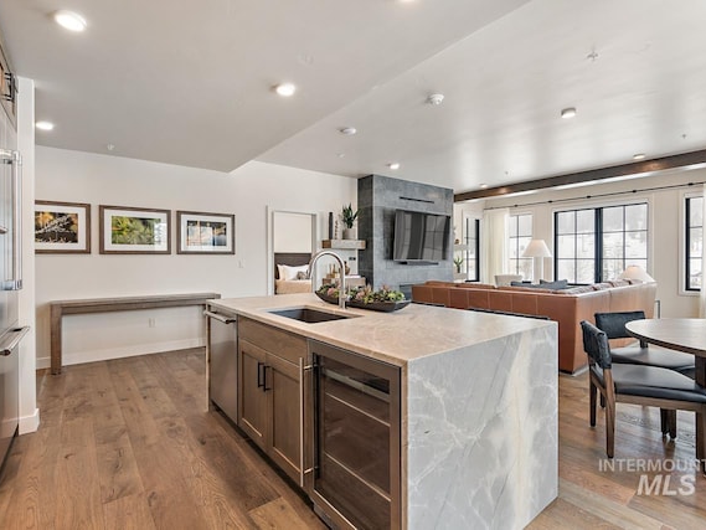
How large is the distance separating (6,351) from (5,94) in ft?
5.08

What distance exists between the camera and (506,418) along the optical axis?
162cm

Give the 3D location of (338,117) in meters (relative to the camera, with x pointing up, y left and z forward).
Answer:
(1.59, 0.17, 4.08)

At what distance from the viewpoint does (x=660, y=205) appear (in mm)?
6867

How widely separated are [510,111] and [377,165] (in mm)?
2503

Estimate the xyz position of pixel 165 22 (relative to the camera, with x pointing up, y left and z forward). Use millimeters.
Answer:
(1335, 1036, 2065)

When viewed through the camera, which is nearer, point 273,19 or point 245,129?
point 273,19

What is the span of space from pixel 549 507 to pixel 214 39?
3.10 meters

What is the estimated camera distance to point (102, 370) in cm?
414

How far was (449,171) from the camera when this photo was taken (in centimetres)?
661

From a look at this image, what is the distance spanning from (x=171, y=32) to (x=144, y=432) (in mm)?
2603

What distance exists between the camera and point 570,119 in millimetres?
4239

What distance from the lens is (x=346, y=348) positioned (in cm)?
149

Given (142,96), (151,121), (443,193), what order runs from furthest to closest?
1. (443,193)
2. (151,121)
3. (142,96)

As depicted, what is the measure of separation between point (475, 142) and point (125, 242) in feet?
15.3

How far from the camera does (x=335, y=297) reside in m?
2.60

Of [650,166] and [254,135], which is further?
[650,166]

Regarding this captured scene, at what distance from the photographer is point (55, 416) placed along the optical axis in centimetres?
291

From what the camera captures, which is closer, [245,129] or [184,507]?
[184,507]

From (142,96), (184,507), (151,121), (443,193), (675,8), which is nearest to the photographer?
(184,507)

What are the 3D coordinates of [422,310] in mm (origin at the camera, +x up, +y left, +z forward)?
(-291, -436, 2399)

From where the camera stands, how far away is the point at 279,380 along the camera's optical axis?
1987 mm

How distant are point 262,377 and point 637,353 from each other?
2.74 meters
